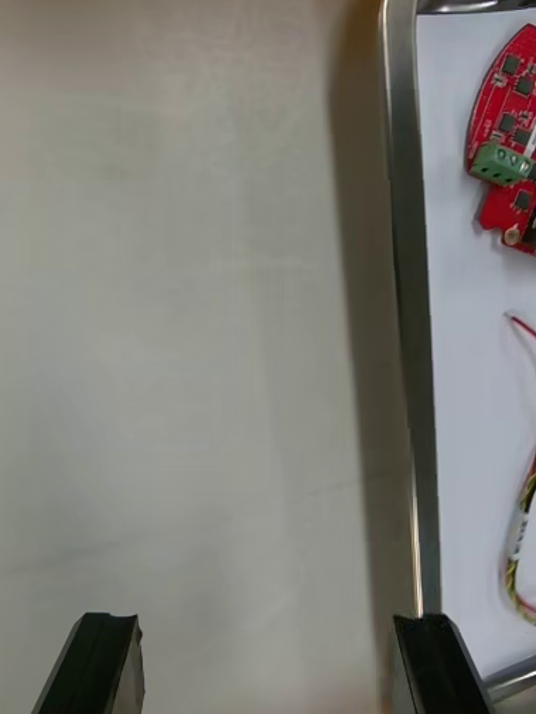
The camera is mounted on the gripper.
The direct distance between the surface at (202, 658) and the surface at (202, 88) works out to 8.6 inches.
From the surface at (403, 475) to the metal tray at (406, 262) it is 3.7 inches.
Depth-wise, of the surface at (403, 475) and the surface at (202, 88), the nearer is the surface at (202, 88).
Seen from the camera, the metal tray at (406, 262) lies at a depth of 7.5 inches.
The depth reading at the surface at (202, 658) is 9.1 inches.
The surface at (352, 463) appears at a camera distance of 8.9 inches.
